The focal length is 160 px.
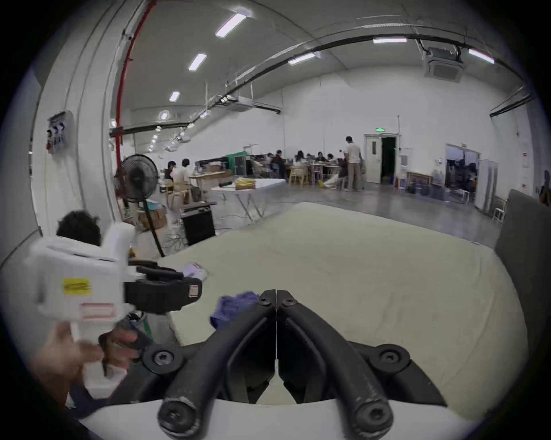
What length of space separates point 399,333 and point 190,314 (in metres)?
0.68

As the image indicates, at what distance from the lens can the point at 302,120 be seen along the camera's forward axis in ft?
22.49

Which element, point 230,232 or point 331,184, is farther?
point 331,184

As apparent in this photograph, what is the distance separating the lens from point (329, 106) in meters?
5.72

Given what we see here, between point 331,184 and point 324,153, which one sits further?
point 324,153

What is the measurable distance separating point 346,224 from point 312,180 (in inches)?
184.56

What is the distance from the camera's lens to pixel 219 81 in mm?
4902

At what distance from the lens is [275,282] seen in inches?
24.18

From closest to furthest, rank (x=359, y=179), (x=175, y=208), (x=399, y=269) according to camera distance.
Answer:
(x=399, y=269)
(x=175, y=208)
(x=359, y=179)

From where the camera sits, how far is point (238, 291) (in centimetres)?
56.7

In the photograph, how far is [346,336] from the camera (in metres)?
0.36

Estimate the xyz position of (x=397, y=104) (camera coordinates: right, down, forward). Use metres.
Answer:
(4.497, -4.303, 3.866)

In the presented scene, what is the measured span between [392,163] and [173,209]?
24.849 ft

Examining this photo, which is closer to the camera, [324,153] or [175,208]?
[175,208]

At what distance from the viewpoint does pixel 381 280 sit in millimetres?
546

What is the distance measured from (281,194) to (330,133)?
4.28 m

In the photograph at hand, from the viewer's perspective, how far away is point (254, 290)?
572 millimetres

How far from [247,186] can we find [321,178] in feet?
14.99

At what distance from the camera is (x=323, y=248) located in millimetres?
823

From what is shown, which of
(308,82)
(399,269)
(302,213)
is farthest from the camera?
(308,82)

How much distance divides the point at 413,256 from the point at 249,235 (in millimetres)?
970

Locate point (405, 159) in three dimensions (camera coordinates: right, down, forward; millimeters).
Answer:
(4742, -2229, 4428)

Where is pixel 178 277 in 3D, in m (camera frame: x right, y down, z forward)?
(-0.150, 0.088, 0.212)
